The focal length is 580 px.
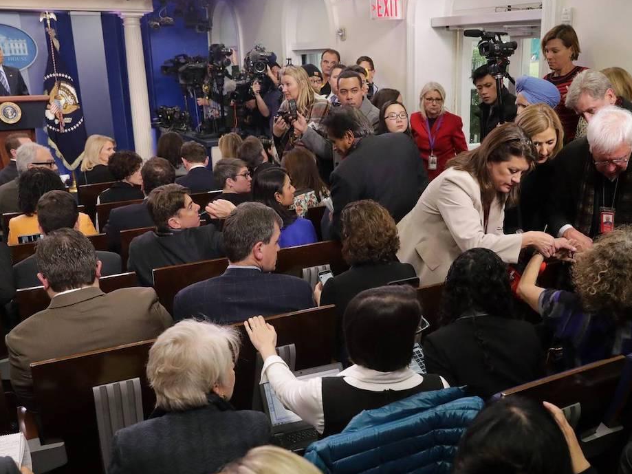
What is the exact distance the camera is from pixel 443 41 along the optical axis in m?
7.17

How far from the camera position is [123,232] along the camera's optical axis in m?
3.60

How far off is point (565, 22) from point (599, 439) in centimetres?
393

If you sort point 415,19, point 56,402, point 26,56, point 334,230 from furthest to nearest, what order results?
point 26,56 > point 415,19 > point 334,230 > point 56,402

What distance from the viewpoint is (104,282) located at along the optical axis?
2.77 metres

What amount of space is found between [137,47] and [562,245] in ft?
28.8

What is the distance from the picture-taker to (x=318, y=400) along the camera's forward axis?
1.52 meters

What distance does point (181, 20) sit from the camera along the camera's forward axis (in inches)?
453

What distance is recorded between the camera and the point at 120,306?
87.6 inches

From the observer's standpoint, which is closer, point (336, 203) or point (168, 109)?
point (336, 203)

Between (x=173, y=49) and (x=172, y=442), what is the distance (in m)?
11.3

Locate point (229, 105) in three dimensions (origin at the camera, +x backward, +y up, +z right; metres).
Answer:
(-9.39, 2.13, -1.40)

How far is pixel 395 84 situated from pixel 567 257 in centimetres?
552

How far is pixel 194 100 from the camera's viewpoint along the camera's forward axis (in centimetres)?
1159

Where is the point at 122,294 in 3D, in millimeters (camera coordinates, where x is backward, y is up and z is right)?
(-2261, -221, -749)

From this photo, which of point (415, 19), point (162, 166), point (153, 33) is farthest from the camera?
point (153, 33)

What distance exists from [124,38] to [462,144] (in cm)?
705

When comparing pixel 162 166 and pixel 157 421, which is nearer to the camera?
pixel 157 421

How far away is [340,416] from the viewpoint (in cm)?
148

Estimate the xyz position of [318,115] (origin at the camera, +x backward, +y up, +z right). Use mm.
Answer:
(-4775, 1004, 19)

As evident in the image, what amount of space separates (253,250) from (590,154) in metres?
1.58

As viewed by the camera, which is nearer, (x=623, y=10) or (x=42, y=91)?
(x=623, y=10)

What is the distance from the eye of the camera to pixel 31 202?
141 inches
